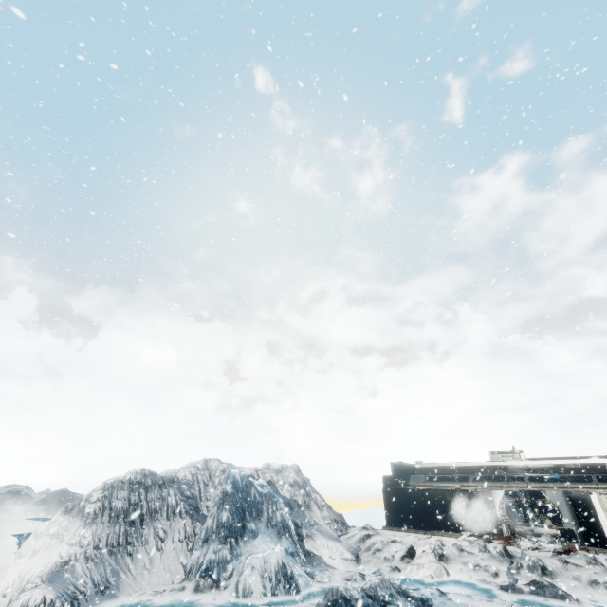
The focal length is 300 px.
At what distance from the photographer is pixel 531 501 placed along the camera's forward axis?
2475 centimetres

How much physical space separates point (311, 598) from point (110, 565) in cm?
996

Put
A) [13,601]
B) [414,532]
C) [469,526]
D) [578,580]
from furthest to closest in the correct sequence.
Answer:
[414,532] > [469,526] > [578,580] > [13,601]

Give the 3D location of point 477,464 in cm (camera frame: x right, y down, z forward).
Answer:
(1432, 1323, 2497)

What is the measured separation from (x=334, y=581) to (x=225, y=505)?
25.8ft

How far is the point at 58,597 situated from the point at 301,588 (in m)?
10.1

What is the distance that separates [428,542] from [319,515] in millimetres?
8283

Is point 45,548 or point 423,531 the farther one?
point 423,531

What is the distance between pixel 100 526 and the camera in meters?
16.2

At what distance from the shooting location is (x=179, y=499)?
66.3ft

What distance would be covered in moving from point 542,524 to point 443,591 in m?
16.4

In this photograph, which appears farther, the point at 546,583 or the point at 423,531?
the point at 423,531

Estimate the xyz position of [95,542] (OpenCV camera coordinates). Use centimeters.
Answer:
(-1055, 1213, 1538)

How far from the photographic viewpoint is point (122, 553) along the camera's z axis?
51.9ft

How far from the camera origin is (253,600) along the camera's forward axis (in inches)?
525

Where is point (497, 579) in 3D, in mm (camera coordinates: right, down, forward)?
(9841, 13979, 15398)

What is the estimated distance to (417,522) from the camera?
2362 cm

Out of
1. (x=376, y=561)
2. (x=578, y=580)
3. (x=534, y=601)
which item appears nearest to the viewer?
(x=534, y=601)

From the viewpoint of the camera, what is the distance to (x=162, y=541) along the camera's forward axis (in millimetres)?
17469

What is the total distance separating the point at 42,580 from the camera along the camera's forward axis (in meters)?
12.5

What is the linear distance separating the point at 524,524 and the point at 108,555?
99.1 feet

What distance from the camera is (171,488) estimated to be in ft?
68.4

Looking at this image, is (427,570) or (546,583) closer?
(546,583)
